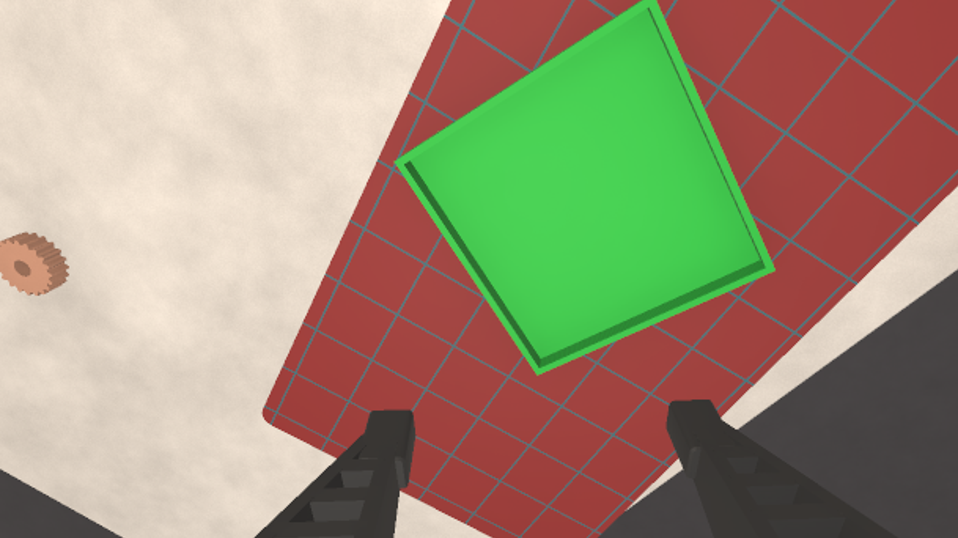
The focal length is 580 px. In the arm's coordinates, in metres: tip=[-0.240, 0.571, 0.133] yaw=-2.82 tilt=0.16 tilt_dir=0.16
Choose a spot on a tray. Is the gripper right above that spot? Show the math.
Tray: pixel (590, 194)
Where the gripper would land: (564, 200)
Offset right in the image ≈ 0.012 m
Offset up in the image ≈ 0.003 m
Image right, in the arm's axes = (cos(yaw), sin(yaw)) = (cos(-2.82), sin(-2.82)) = (-0.949, -0.316)
Image up, in the arm's axes = (-sin(yaw), cos(yaw)) = (0.316, -0.949)
Move = offset right * image right + offset up * image up = 0.012 * (-0.949, -0.316) + 0.003 * (0.316, -0.949) = (-0.010, -0.007) m
Goal = tip + move = (-0.240, 0.571) + (-0.010, -0.007) = (-0.250, 0.564) m
Length of the move = sqrt((-0.010)^2 + (-0.007)^2) = 0.012 m
Lined up (within 0.02 m)? 0.012 < 0.02, so yes
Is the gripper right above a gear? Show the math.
Gear: pixel (32, 263)
Where the gripper would land: (564, 200)
Offset right in the image ≈ -0.292 m
Offset up in the image ≈ -0.038 m
Image right, in the arm's axes = (cos(yaw), sin(yaw)) = (cos(-2.82), sin(-2.82)) = (-0.949, -0.316)
Image up, in the arm's axes = (-sin(yaw), cos(yaw)) = (0.316, -0.949)
Move = offset right * image right + offset up * image up = -0.292 * (-0.949, -0.316) + (-0.038) * (0.316, -0.949) = (0.265, 0.128) m
Goal = tip + move = (-0.240, 0.571) + (0.265, 0.128) = (0.025, 0.699) m
Length of the move = sqrt(0.265^2 + 0.128^2) = 0.294 m
Lined up (within 0.02 m)? 0.294 >= 0.02, so no
